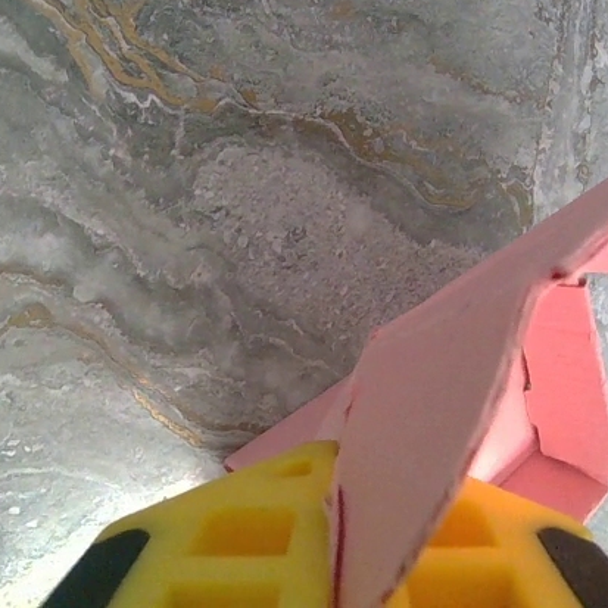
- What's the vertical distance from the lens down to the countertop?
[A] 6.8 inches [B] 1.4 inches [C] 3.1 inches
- [A] 6.8 inches
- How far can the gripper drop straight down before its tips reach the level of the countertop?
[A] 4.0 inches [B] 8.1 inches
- [A] 4.0 inches
